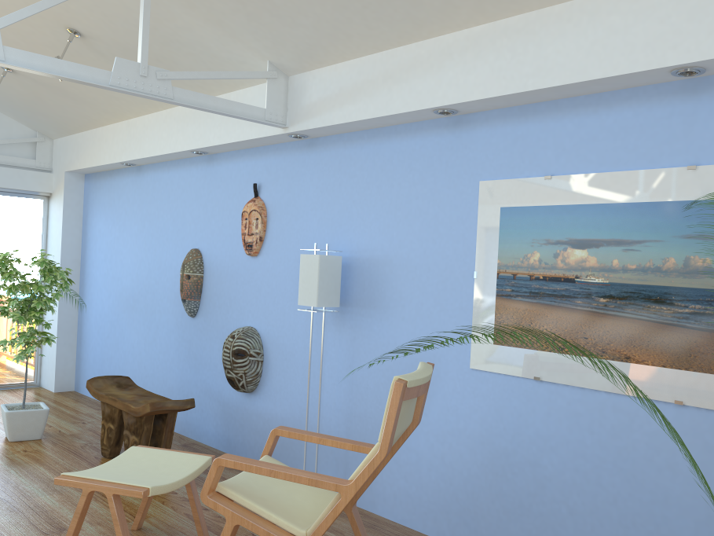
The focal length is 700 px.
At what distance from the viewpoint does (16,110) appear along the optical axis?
670cm

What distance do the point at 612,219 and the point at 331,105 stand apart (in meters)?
1.79

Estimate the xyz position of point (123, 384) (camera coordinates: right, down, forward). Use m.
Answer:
(-1.70, 0.85, 5.08)

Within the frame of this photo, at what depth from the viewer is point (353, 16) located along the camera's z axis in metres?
3.54

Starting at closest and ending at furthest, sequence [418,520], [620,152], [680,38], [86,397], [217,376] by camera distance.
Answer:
[680,38]
[620,152]
[418,520]
[217,376]
[86,397]

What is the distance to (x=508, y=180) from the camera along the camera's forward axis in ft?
11.0

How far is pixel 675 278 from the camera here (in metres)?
2.76

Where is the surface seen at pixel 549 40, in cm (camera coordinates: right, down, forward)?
(83, -98, 300)

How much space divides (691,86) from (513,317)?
4.09 feet

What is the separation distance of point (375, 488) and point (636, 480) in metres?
1.56

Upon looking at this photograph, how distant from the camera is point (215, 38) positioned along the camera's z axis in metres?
4.20

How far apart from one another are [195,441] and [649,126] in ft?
13.0

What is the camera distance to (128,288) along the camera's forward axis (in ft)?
20.7

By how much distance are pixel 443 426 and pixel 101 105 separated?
4061mm

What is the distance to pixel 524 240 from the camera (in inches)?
129

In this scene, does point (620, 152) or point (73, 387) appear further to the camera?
point (73, 387)

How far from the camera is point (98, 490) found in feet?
9.61

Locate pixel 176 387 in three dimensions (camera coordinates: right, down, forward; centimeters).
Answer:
(-145, 96, 561)

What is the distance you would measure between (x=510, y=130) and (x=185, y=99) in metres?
1.78

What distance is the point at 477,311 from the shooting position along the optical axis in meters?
3.46

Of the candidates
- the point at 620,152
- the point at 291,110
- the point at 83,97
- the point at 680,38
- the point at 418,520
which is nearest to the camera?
the point at 680,38

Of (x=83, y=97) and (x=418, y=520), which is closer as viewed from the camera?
(x=418, y=520)
